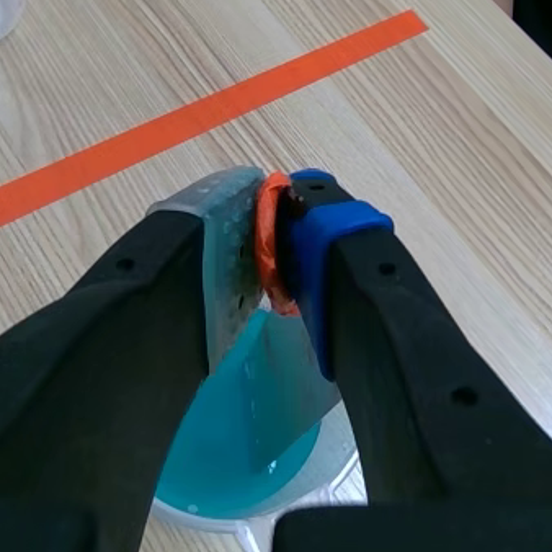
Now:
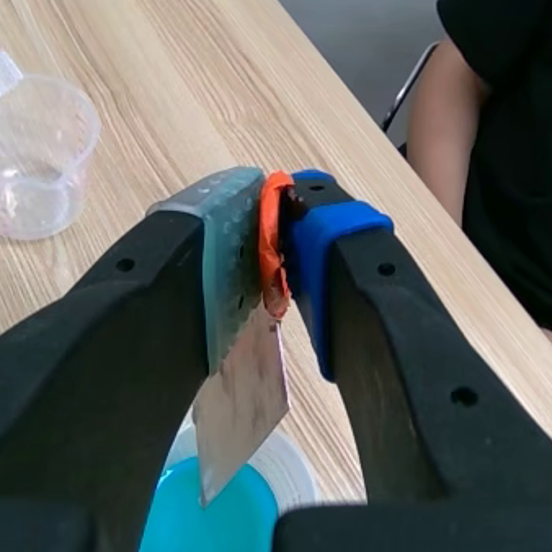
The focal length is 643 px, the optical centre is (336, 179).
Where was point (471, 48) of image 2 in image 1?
out of view
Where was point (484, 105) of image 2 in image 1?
out of view
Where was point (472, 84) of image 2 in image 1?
out of view
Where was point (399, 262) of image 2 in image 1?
on the gripper
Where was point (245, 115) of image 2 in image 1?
out of view
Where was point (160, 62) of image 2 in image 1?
out of view
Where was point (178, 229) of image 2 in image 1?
on the gripper
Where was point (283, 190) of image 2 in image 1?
on the gripper
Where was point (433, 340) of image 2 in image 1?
on the gripper
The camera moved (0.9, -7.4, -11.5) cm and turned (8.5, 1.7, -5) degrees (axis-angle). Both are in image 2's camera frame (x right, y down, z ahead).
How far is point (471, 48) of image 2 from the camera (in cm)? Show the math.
Same point in image 1: out of view, so can't triangulate
Depth ~ 74.0 cm
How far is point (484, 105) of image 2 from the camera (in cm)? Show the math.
Same point in image 1: out of view, so can't triangulate
Depth ~ 77.6 cm
